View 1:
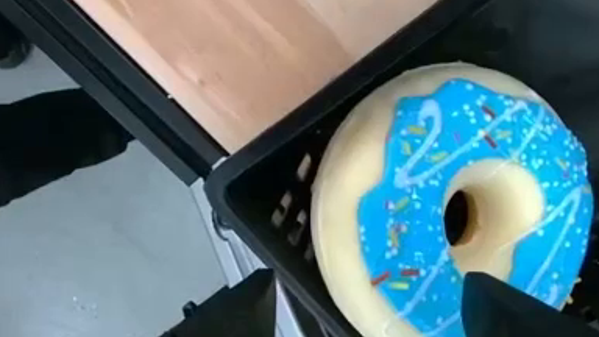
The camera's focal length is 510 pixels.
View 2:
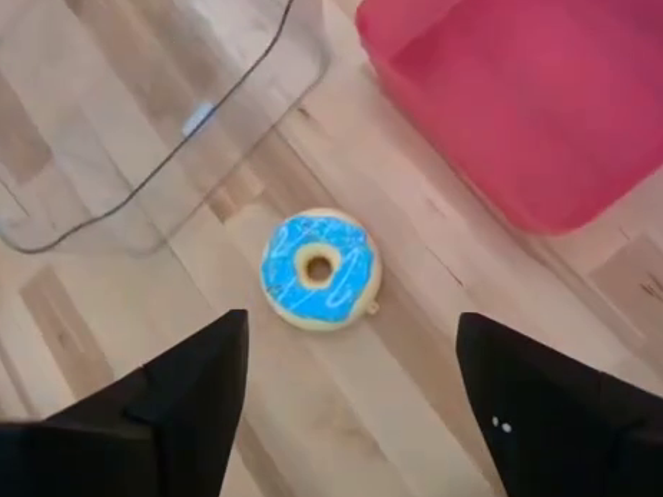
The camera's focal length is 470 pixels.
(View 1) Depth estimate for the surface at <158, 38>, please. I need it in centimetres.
17

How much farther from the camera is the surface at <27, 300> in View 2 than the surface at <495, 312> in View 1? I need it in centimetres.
29

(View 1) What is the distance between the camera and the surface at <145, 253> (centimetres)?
130

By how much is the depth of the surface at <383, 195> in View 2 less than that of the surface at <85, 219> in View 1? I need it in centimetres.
93

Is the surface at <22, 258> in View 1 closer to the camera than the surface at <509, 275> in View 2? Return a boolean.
False

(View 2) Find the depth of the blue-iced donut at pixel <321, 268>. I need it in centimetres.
31

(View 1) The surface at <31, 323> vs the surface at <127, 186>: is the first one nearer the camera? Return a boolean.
False

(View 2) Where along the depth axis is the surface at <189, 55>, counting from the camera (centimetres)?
38

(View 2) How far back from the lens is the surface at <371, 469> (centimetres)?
31

